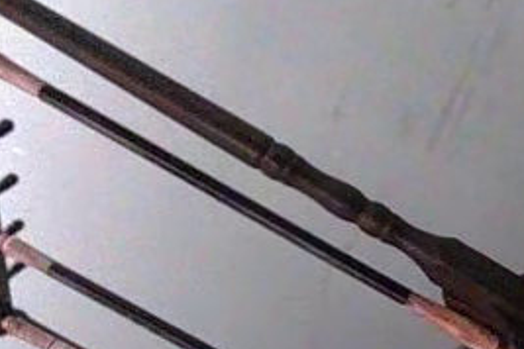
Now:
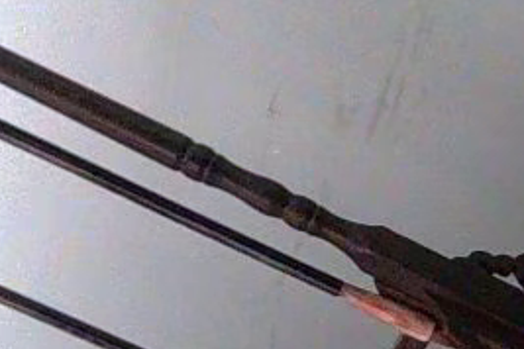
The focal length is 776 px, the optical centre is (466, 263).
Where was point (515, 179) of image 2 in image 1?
out of view
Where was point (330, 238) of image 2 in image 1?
[403, 246]
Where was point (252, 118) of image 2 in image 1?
[319, 119]
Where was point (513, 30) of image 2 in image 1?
out of view
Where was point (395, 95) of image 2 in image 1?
[464, 105]
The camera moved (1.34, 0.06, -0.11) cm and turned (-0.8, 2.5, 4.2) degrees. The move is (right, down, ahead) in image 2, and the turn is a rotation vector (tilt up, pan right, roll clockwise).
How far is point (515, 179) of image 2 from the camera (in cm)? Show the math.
In image 1: out of view, so can't triangulate
Depth ≈ 46.9 cm
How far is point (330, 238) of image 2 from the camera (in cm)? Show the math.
In image 1: (403, 246)
Lens distortion: small
With the camera's turn undone = (403, 246) rotated by (0.8, -2.5, -4.2) degrees = (367, 241)
Disparity in x = 367 - 330 = 37 px
Pixels from centre = 367 - 466 = -99 px
Depth = (focal length * move right - pixels from centre * move ahead) / disparity = (776 * 1.34 - (-99) * (-0.11)) / 37 = (1039.84 - 10.89) / 37 = 1028.95 / 37 = 27.8 cm
